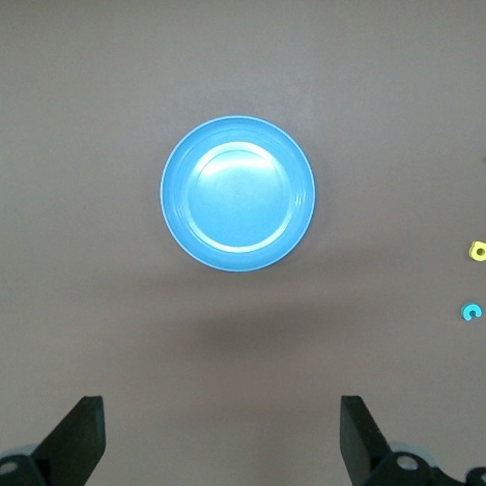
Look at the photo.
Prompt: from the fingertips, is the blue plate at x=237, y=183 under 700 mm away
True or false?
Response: true

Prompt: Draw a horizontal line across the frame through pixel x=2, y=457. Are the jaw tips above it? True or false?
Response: true

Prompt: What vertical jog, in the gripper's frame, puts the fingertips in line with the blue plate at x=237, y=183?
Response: up by 121 mm

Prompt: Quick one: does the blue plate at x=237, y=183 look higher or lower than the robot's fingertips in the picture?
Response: higher

